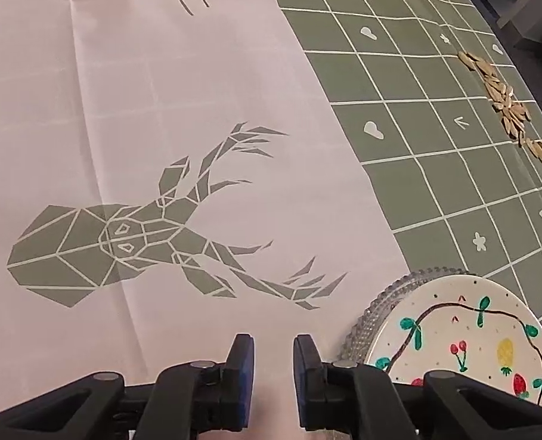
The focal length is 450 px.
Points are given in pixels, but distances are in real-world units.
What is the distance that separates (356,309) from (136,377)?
11.7cm

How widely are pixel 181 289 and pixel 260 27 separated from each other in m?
0.20

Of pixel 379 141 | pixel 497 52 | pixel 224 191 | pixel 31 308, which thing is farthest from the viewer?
pixel 497 52

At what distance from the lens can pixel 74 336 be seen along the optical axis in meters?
0.17

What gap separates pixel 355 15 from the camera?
0.34 m

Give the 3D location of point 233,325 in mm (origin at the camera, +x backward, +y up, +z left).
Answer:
(-201, -48, 17)

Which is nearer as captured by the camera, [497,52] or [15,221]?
[15,221]

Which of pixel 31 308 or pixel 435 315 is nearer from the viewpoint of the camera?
pixel 31 308

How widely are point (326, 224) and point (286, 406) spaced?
0.328ft

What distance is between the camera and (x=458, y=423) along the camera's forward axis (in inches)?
2.79

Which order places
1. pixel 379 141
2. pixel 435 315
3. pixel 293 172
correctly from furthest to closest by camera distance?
pixel 379 141, pixel 293 172, pixel 435 315

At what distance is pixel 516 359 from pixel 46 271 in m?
0.25

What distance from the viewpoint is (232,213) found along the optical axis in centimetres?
22.5

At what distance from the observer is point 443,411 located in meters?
0.08

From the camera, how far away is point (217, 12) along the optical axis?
0.940 ft

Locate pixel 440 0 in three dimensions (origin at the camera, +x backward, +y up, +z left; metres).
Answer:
(-0.423, 0.244, -0.185)

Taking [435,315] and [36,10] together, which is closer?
[435,315]

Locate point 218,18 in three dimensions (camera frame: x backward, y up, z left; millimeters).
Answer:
(-284, 139, 36)

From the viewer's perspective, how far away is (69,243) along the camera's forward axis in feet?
0.62

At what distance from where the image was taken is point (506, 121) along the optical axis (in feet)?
1.18

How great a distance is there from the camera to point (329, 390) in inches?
4.05

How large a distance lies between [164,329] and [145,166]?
0.270ft

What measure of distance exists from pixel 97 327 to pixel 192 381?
10.4cm
